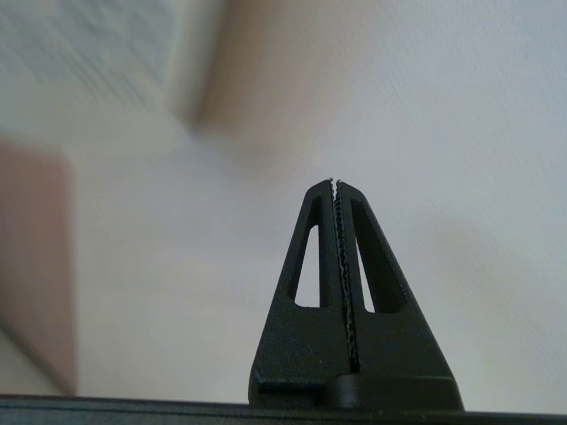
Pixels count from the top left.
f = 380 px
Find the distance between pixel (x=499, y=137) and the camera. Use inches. Roughly 6.1 inches from the viewpoint.
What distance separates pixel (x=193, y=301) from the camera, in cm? Estimated at 30.8 centimeters.
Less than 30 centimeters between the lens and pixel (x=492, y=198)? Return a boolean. True
